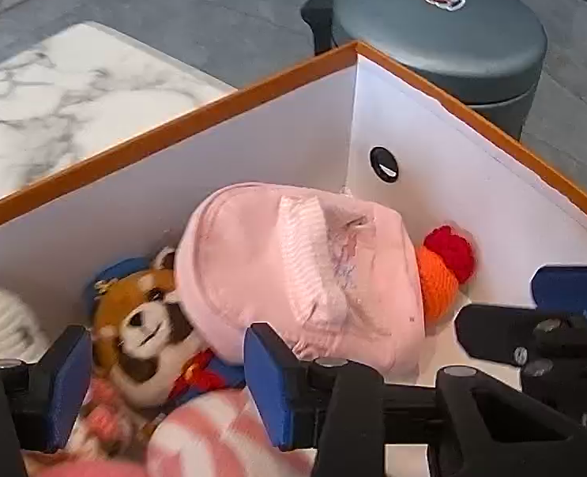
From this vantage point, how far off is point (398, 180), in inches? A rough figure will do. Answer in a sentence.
The camera is separated from point (398, 180) by 14 inches.

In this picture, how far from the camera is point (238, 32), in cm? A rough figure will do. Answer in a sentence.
The range from the camera to point (238, 32) is 131 centimeters.

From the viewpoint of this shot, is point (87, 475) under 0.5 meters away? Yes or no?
Yes.

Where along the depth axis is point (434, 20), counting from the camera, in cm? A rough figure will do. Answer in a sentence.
Along the camera's viewing axis, point (434, 20) is 56 centimeters out.

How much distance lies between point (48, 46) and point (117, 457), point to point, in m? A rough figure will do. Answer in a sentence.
A string stretched from point (48, 46) to point (117, 457) would measure 0.44 meters.

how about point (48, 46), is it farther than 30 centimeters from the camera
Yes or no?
Yes.

